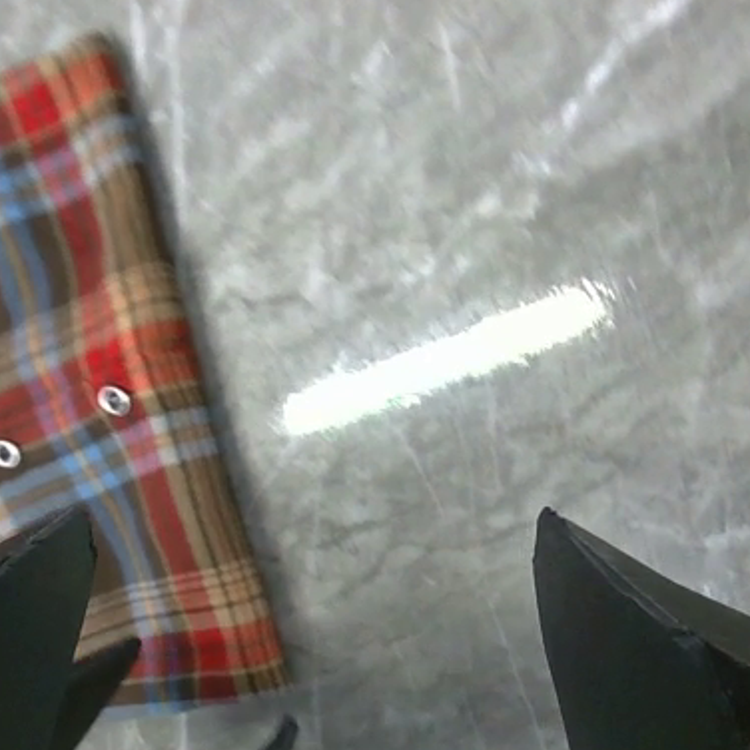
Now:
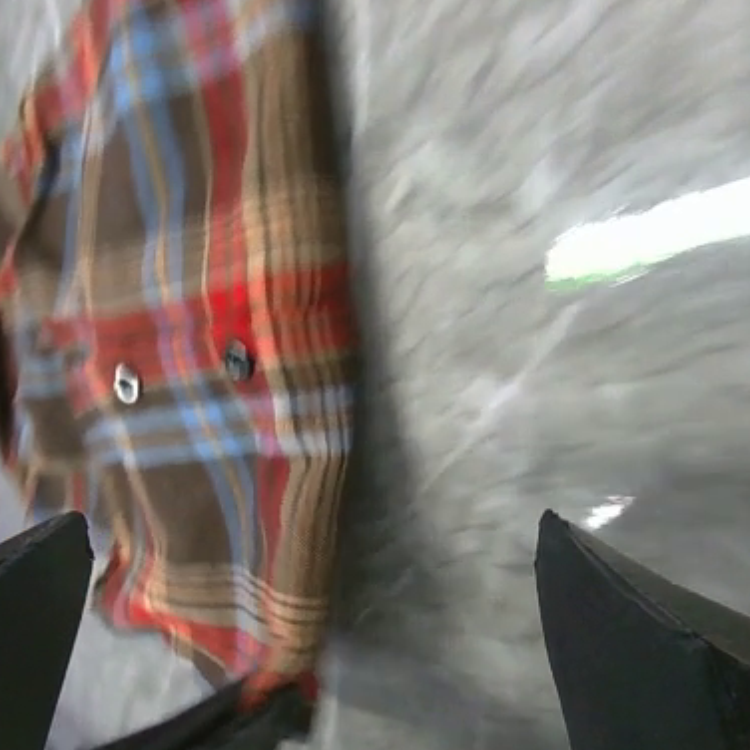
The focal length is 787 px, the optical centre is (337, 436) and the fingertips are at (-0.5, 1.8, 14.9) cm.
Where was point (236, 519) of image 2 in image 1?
[123, 544]
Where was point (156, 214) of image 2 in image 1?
[23, 309]
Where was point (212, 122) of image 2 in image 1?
[69, 234]
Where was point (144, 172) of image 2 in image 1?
[10, 278]
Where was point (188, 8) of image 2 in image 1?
[40, 157]
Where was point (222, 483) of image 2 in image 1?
[105, 516]
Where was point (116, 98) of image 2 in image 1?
out of view
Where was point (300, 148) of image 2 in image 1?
[147, 244]
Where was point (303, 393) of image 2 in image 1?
[176, 412]
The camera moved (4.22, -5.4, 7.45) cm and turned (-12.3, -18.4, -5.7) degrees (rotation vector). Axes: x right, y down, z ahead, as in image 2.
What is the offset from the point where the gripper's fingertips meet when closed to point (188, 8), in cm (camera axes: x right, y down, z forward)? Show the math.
In image 1: (40, 157)
Lens distortion: small
With the camera's turn undone = (40, 157) rotated by (12.3, 18.4, 5.7) degrees = (328, -45)
Disparity in x = 328 − 188 = 140 px
Pixels from centre = 328 − 337 = -9 px
Depth = (focal length × move right − pixels from centre × move ahead) / disparity = (787 × 4.22 − (-9) × 7.45) / 140 = (3321.14 − (-67.05)) / 140 = 3388.19 / 140 = 24.2 cm
Right of the camera = (x − centre x) × depth / focal length = (188 − 337) × 24.2 / 787 = -4.6 cm
Down from the camera = (y − centre y) × depth / focal length = (8 − 436) × 24.2 / 787 = -13.2 cm
From the fingertips = (right, down, depth) − fingertips = (-4.6, -13.2, 24.2) − (-0.5, 1.8, 14.9) = (-4.1, -15.0, 9.3) cm
If I closed now, would that point be between the fingertips? no
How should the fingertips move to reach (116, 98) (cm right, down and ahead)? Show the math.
In image 1: out of view, so can't triangulate
Depth by eye ≈ 27.2 cm
Right of the camera = (x − centre x) × depth / focal length = (116 − 337) × 27.2 / 787 = -7.6 cm
Down from the camera = (y − centre y) × depth / focal length = (98 − 436) × 27.2 / 787 = -11.7 cm
From the fingertips = (right, down, depth) − fingertips = (-7.6, -11.7, 27.2) − (-0.5, 1.8, 14.9) = (-7.1, -13.5, 12.3) cm
If I closed now, would that point be between the fingertips? no
